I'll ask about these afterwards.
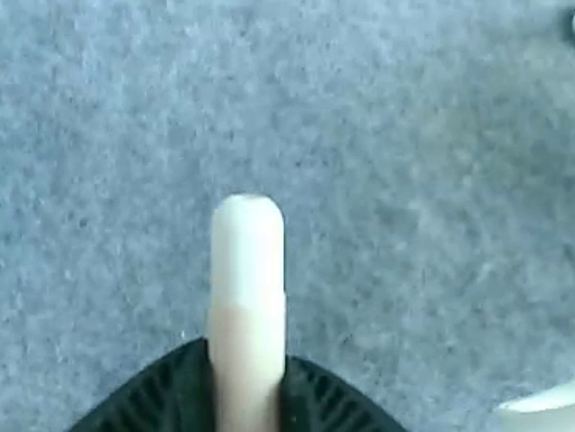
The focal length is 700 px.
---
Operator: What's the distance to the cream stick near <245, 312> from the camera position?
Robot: It's about 11.6 centimetres away.
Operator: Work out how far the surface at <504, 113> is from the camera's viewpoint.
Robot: The camera is 25.8 centimetres from the surface at <504, 113>.
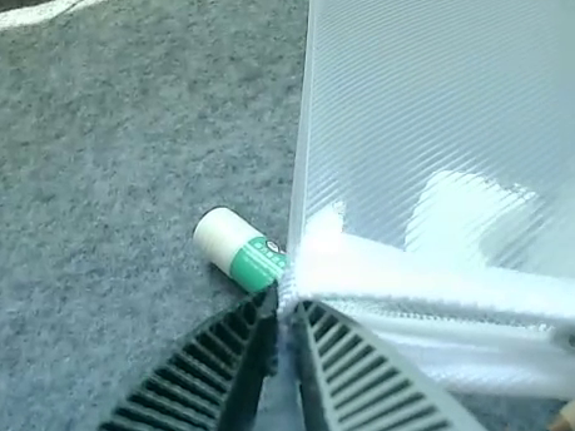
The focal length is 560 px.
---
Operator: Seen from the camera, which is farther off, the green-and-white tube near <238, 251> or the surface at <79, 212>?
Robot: The surface at <79, 212> lies farther out.
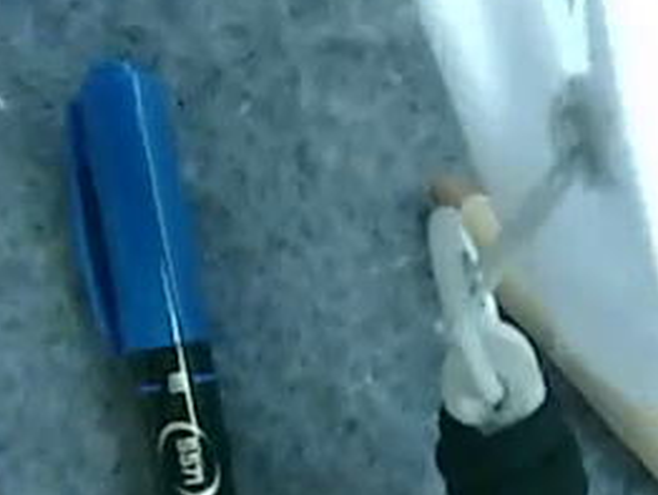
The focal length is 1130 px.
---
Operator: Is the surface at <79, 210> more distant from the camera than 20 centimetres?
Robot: No.
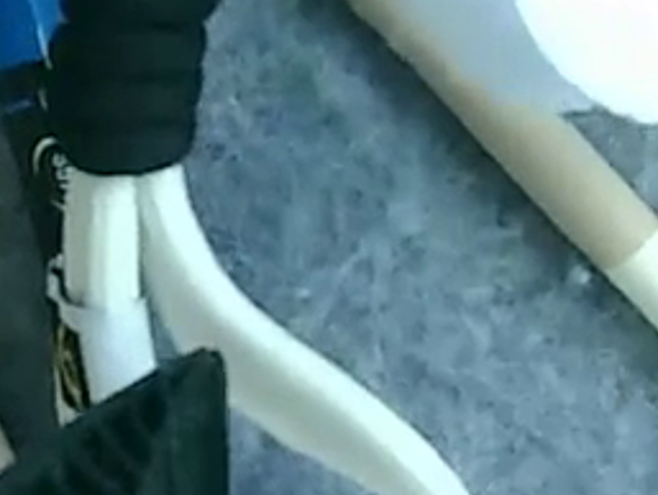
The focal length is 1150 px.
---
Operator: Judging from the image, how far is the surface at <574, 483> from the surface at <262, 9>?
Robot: Roughly 8.0 centimetres.
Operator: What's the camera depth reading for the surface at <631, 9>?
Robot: The depth is 10.1 centimetres.
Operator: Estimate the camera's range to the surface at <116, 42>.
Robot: The depth is 12.5 centimetres.
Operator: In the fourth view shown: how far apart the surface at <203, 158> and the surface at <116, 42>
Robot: Best guess: 3.8 centimetres.
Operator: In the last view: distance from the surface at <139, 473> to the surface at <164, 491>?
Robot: Straight line: 0.7 centimetres.
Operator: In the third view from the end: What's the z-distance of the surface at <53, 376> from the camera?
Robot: Somewhere near 21.4 centimetres.
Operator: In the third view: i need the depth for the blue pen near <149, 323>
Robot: Roughly 15.8 centimetres from the viewpoint.
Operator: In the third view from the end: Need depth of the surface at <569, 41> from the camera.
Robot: 22.2 centimetres from the camera.
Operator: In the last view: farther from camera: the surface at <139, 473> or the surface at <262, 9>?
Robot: The surface at <262, 9>, it's more distant.
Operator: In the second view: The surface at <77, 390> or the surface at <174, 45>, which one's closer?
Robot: The surface at <77, 390> sits closer.
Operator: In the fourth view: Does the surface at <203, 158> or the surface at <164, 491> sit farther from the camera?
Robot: The surface at <203, 158> is more distant.
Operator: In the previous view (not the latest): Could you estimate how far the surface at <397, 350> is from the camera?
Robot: Roughly 16.6 centimetres from the viewpoint.
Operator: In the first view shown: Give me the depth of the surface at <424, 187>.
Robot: I'd estimate 23.9 centimetres.
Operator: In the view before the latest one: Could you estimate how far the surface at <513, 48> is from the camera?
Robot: I'd say 11.6 centimetres.
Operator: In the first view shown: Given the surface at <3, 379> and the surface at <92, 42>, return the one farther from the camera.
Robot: The surface at <92, 42>, I'd say.
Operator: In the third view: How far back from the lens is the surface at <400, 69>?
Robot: That's 17.3 centimetres.
